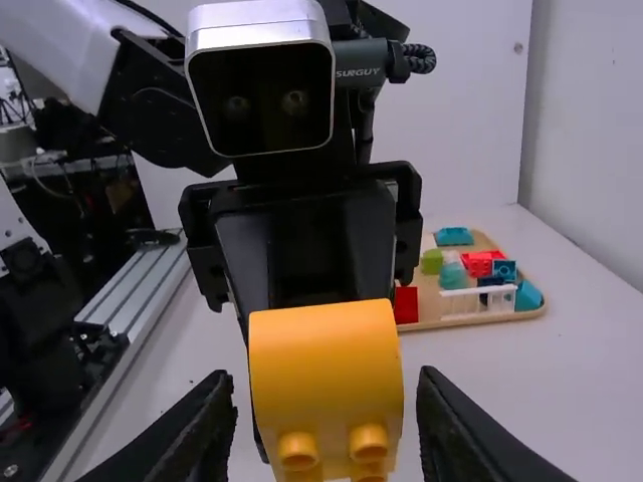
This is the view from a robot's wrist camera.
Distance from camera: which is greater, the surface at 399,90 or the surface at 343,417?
surface at 399,90

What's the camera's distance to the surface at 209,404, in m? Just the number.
0.078

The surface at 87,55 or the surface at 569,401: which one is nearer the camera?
surface at 87,55

